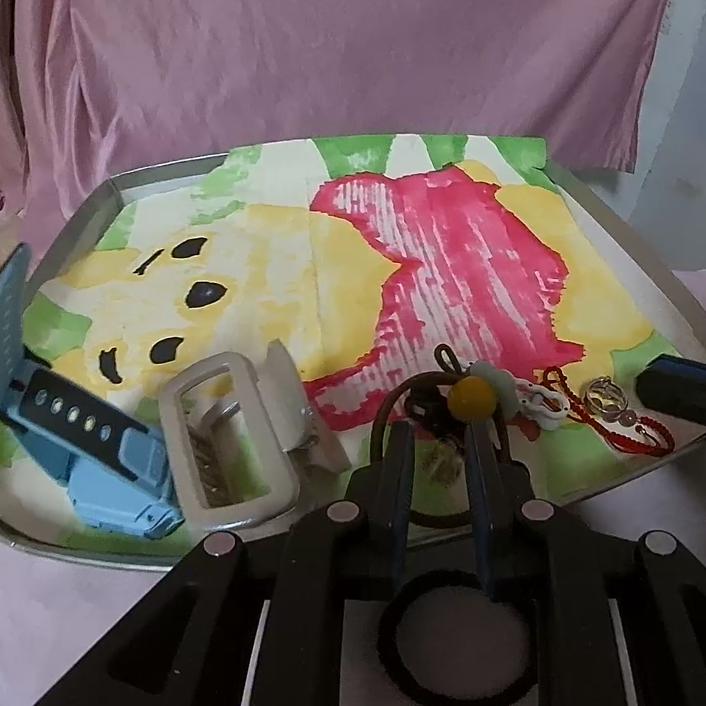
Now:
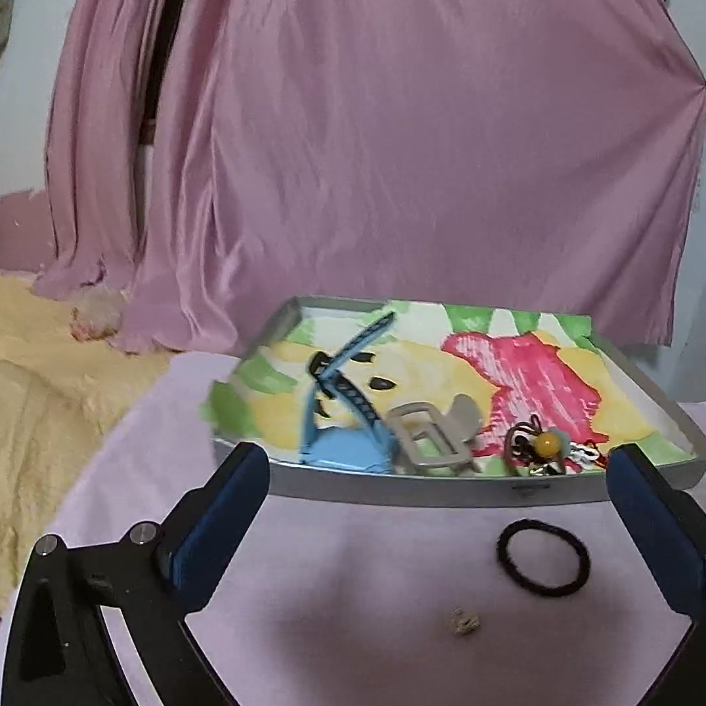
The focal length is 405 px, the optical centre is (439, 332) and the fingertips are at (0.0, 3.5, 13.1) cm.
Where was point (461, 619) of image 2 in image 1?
out of view
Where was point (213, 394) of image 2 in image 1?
out of view
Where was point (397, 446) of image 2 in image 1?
[170, 477]
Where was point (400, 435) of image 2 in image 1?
[173, 454]
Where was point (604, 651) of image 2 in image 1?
out of view
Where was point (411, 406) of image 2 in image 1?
[207, 368]
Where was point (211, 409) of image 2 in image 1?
out of view
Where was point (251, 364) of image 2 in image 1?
[31, 316]
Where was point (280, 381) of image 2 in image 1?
[69, 329]
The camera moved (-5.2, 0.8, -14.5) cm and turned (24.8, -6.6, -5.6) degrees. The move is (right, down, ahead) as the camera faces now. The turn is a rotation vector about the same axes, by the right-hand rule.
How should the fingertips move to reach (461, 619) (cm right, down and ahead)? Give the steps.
In image 1: out of view, so can't triangulate
Depth: about 15.2 cm
Right of the camera: about 1.0 cm
Down from the camera: about 13.2 cm
Offset = (right, down, depth) - fingertips = (1.0, 13.2, 15.2) - (0.0, 3.5, 13.1) = (1.0, 9.7, 2.1) cm
Between the fingers? no
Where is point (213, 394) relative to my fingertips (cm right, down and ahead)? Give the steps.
In image 1: out of view, so can't triangulate
Depth: about 20.4 cm
Right of the camera: about -13.0 cm
Down from the camera: about 3.6 cm
Offset = (right, down, depth) - fingertips = (-13.0, 3.6, 20.4) - (0.0, 3.5, 13.1) = (-13.0, 0.1, 7.3) cm
Between the fingers? no
